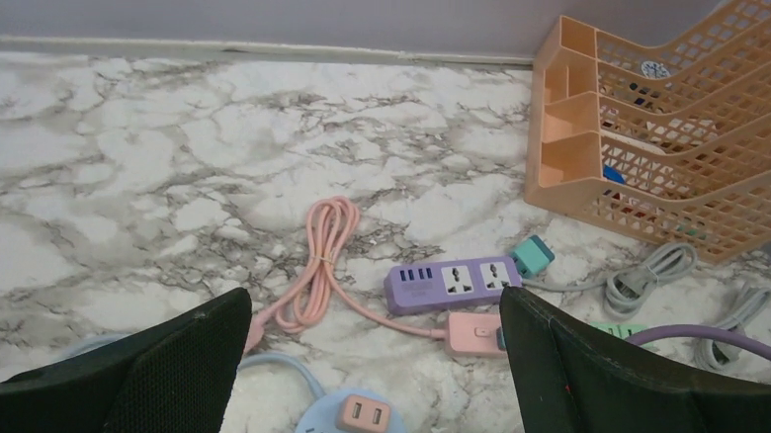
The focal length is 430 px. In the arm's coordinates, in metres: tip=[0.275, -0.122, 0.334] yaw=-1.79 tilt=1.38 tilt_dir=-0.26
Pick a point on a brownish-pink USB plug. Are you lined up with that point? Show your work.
Brownish-pink USB plug: pixel (365, 412)
Going straight down, the gripper lands at: (313, 410)
Error right in the picture ≈ 0.041 m
Error up in the picture ≈ -0.007 m
Picture right, in the arm's axes = (cos(yaw), sin(yaw)) = (cos(-1.79), sin(-1.79)) = (-0.217, -0.976)
Picture up, in the arm's axes = (-sin(yaw), cos(yaw)) = (0.976, -0.217)
Move = error right × picture right + error up × picture up = 0.041 × (-0.217, -0.976) + (-0.007) × (0.976, -0.217) = (-0.016, -0.038) m
New position = tip + move = (0.275, -0.122) + (-0.016, -0.038) = (0.259, -0.160) m
Distance to move = √((-0.016)² + (-0.038)²) = 0.041 m
Lined up (within 0.02 m)? 0.041 ≥ 0.02, so no
